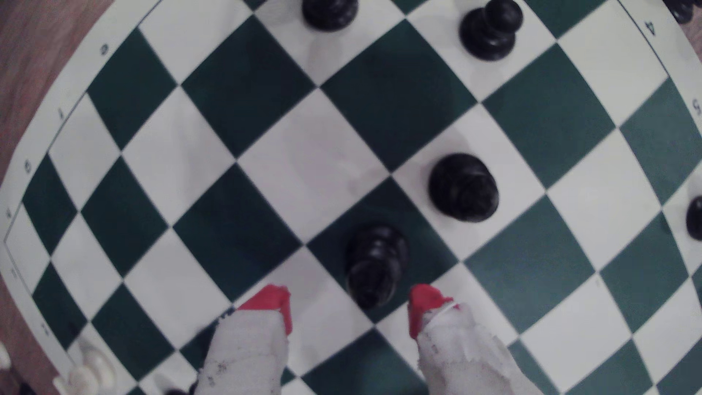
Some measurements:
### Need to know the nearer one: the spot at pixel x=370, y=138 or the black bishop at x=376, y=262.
the black bishop at x=376, y=262

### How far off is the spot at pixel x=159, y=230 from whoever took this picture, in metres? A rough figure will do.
around 0.16 metres

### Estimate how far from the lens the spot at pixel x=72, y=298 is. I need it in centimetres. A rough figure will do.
around 17 centimetres

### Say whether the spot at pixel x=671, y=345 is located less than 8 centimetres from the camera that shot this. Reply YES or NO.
NO

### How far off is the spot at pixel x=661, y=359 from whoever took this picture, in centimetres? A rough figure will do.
around 15 centimetres

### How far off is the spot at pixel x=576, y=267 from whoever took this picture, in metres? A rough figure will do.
around 0.15 metres

